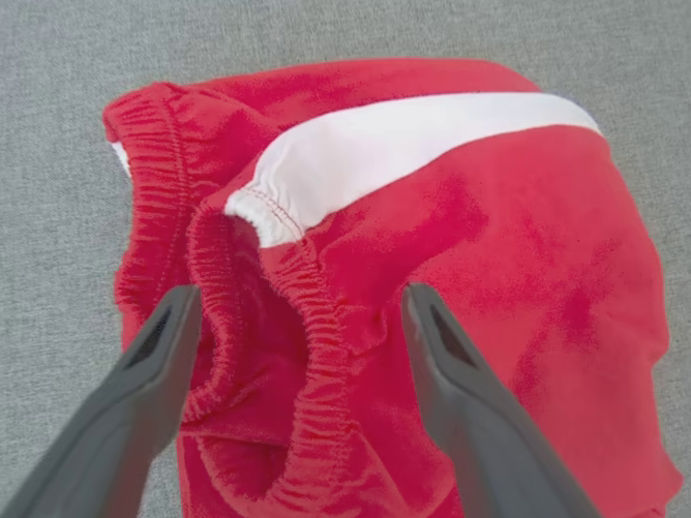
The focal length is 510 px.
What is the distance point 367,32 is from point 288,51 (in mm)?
38

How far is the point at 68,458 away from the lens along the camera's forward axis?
66 mm

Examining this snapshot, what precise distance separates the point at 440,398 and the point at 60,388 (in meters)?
0.160

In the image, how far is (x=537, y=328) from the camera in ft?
0.505

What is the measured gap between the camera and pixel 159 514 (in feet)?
0.578

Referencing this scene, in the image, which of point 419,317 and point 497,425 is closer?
point 497,425

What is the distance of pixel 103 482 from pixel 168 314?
0.034 metres

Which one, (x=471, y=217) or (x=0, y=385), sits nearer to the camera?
(x=471, y=217)

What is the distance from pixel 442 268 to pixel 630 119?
0.142m

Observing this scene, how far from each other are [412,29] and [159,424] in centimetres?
21.0

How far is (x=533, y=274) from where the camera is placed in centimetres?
15.5

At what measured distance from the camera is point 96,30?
225mm

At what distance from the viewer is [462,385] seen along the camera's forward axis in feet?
0.269

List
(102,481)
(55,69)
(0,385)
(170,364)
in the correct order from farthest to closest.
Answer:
(55,69)
(0,385)
(170,364)
(102,481)

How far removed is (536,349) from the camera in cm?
15.3

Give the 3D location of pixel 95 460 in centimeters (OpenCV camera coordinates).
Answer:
(-3.4, 2.7, 6.7)

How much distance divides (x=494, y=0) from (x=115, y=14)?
17.9 cm

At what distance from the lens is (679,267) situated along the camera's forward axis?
0.212 m

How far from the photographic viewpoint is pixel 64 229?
198 mm

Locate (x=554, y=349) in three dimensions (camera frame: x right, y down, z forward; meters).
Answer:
(0.062, 0.027, 0.154)

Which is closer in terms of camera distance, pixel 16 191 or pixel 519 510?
pixel 519 510

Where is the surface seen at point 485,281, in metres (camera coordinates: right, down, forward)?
(0.040, 0.007, 0.150)

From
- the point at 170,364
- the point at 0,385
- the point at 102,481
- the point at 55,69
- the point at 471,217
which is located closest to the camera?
the point at 102,481
